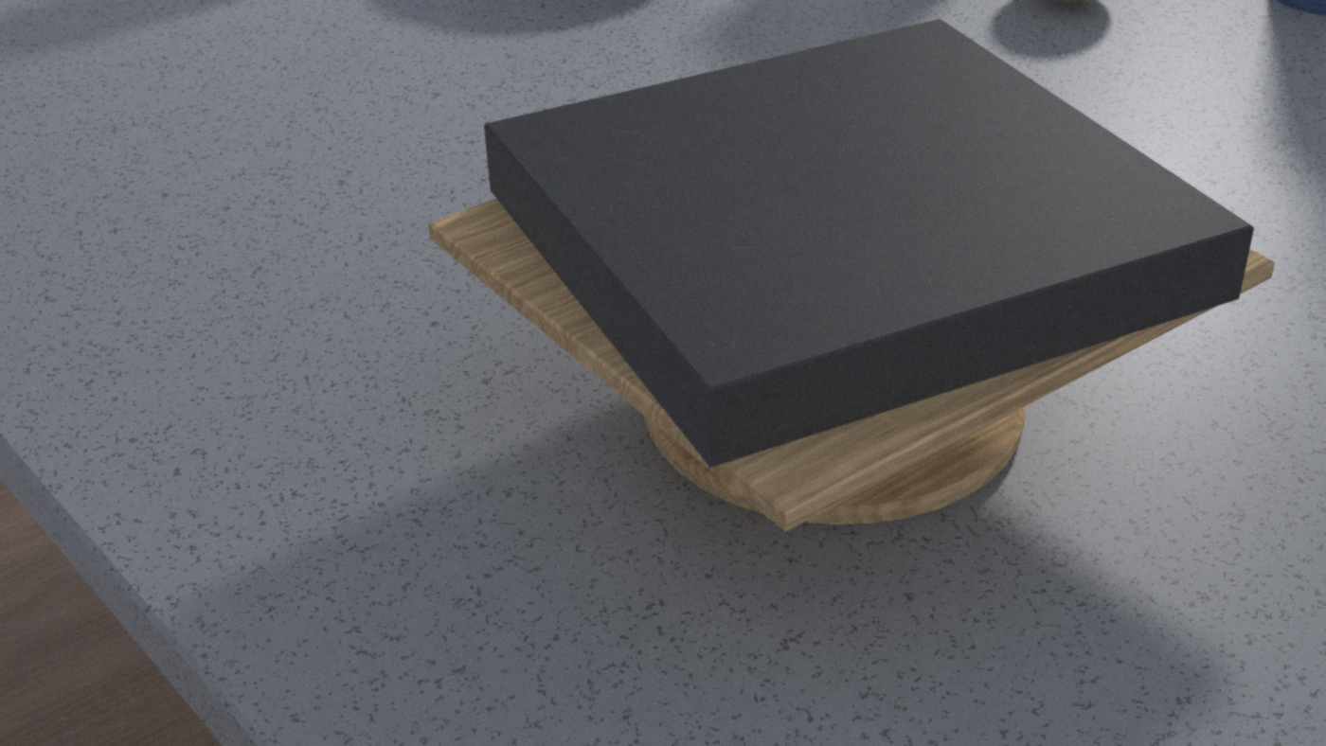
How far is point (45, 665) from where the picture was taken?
4.496ft

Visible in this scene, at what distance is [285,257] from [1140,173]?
35.1cm

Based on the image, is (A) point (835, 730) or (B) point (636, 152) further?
(B) point (636, 152)

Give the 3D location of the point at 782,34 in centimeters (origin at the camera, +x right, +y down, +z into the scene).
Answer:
(6.2, -17.6, 86.7)

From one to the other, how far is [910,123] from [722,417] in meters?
0.17

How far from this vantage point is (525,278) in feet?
1.81

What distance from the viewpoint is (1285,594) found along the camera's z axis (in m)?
0.52

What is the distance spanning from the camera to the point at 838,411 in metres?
0.48

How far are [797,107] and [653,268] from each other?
0.12 meters

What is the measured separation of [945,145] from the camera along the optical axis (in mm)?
561

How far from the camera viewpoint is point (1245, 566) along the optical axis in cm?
53.2

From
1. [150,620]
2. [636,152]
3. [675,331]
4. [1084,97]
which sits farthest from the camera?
[1084,97]

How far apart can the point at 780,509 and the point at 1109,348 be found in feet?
0.42

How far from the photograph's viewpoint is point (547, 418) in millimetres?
604

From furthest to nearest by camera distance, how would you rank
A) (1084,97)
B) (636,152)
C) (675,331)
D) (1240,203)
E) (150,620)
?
(1084,97) → (1240,203) → (636,152) → (150,620) → (675,331)

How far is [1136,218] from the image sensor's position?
1.703 ft

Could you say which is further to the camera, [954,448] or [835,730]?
[954,448]

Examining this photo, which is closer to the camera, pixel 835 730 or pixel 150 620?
pixel 835 730

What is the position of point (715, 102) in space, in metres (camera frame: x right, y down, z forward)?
(0.019, -0.096, 0.590)

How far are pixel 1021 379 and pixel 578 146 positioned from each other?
0.17 metres

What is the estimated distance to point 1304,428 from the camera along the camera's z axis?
0.59m

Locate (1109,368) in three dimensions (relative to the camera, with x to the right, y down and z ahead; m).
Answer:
(0.166, -0.002, 0.621)

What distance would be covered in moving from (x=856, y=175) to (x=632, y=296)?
0.10 metres
